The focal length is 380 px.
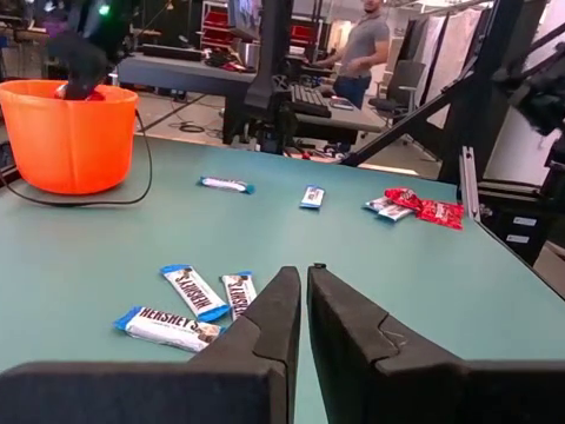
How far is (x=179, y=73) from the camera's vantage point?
1061 mm

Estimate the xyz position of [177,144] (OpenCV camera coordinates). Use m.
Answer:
(-0.221, -0.142, 0.792)

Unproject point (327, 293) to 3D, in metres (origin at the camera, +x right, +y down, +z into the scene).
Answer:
(0.010, 0.018, 0.085)

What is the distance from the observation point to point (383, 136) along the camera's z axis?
0.786m

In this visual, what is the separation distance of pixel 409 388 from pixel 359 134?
3.952 ft

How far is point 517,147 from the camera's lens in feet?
11.482

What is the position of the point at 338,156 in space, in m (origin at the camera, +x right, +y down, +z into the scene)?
(0.129, -0.130, 0.898)

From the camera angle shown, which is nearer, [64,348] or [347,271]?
[64,348]

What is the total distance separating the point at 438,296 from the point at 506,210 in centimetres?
51.9

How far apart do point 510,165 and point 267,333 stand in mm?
4098

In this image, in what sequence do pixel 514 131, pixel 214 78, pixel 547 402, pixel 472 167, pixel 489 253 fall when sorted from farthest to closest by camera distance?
pixel 514 131 → pixel 214 78 → pixel 472 167 → pixel 489 253 → pixel 547 402

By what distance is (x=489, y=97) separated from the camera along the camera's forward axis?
731mm

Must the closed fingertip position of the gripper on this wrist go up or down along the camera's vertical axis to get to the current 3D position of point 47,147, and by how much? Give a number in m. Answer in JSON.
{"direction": "up", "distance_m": 0.100}

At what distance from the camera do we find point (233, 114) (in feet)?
3.444

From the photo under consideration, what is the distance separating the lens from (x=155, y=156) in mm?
705

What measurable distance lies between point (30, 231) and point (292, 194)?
0.375m

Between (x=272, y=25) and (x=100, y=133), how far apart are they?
34.4cm

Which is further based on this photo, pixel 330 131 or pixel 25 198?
pixel 330 131

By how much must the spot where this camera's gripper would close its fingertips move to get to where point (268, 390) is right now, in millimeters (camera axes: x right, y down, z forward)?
(-7, -4, -75)

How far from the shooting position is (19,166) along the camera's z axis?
494 millimetres

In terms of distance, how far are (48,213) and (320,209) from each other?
375mm

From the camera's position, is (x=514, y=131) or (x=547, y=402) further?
(x=514, y=131)

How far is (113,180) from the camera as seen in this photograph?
0.531 metres

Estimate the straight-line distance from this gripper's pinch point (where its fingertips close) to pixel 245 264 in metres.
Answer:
0.316

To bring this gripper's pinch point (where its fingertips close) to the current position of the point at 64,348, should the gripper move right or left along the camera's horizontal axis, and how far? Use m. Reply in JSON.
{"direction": "left", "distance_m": 0.169}

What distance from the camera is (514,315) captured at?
1.356 feet

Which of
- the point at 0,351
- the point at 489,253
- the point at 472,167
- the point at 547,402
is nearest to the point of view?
the point at 547,402
